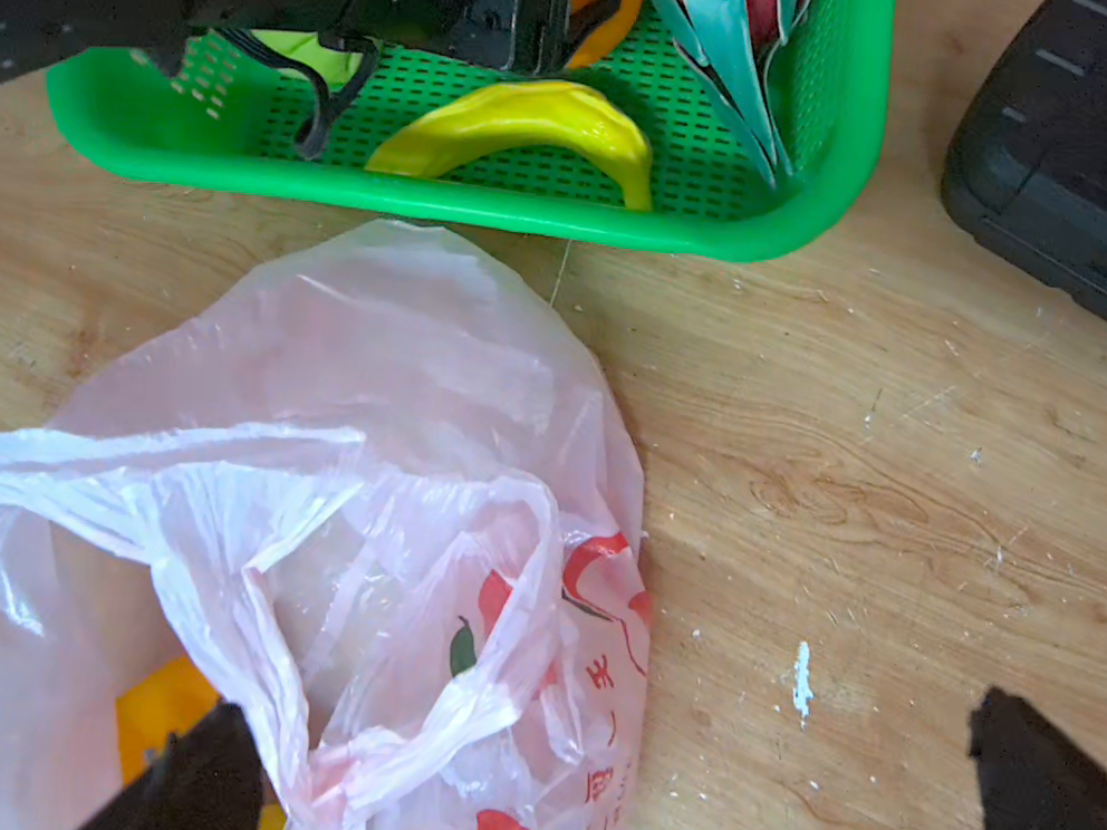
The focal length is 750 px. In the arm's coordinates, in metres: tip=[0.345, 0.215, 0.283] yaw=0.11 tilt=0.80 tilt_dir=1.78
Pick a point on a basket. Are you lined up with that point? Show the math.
Basket: pixel (874, 10)
Going straight down, the gripper lands at: (668, 626)
Offset right in the picture: about 0.096 m
Offset up in the picture: about 0.231 m
Picture right, in the arm's axes = (cos(yaw), sin(yaw)) = (cos(0.11), sin(0.11)) = (0.994, 0.110)
Picture up, in the arm's axes = (-sin(yaw), cos(yaw)) = (-0.110, 0.994)
Move = offset right * picture right + offset up * picture up = 0.096 * (0.994, 0.110) + 0.231 * (-0.110, 0.994) = (0.070, 0.240) m
New position = tip + move = (0.345, 0.215) + (0.070, 0.240) = (0.415, 0.455) m
Distance to move = sqrt(0.070^2 + 0.240^2) = 0.250 m
Lined up (within 0.02 m)? 0.250 >= 0.02, so no
